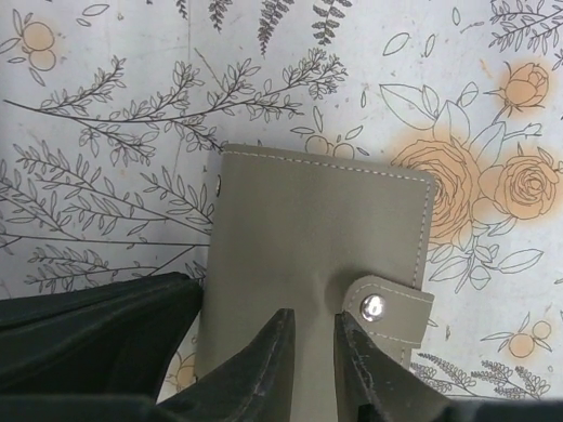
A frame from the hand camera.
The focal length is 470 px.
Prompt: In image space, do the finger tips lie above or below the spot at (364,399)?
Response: In the shot, the finger tips are above the spot at (364,399).

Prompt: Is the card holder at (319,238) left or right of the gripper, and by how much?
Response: 0.2 centimetres to the right, roughly.

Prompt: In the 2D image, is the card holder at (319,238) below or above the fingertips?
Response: The card holder at (319,238) appears above the fingertips in the 2D image.

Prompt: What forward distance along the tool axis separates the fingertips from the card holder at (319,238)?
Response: Estimated 3.1 centimetres.

